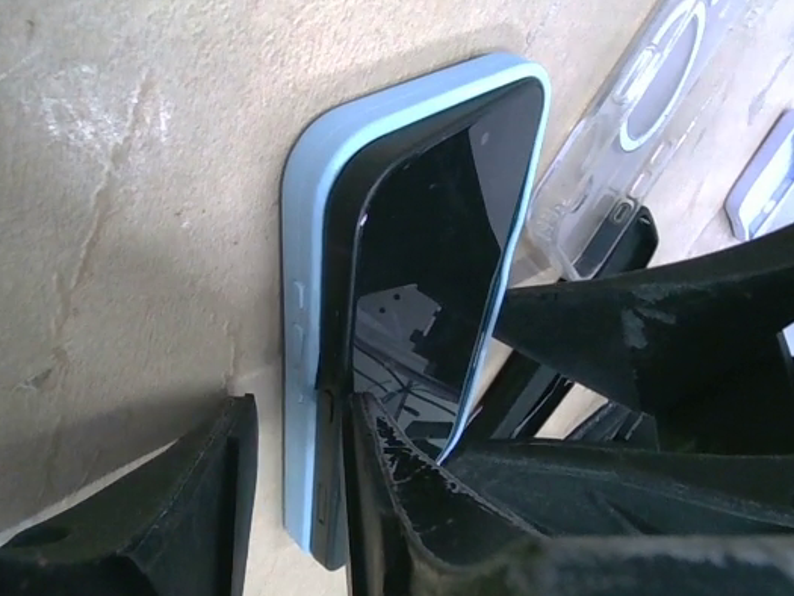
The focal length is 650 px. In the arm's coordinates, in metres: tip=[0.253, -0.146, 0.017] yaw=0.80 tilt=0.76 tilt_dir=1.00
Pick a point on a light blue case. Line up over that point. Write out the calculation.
Light blue case: at (403, 105)
Where the gripper would land: (298, 404)
Error right in the picture ≈ 0.030 m
Error up in the picture ≈ 0.063 m
Picture right, in the arm's axes = (cos(yaw), sin(yaw)) = (cos(0.80), sin(0.80)) = (0.697, 0.717)
Picture up, in the arm's axes = (-sin(yaw), cos(yaw)) = (-0.717, 0.697)
Move = error right * picture right + error up * picture up = 0.030 * (0.697, 0.717) + 0.063 * (-0.717, 0.697) = (-0.024, 0.065) m
Target = tip + move = (0.253, -0.146) + (-0.024, 0.065) = (0.229, -0.081) m
Length of the move = sqrt((-0.024)^2 + 0.065^2) = 0.069 m
Already lined up (within 0.02 m)? 0.069 >= 0.02, so no
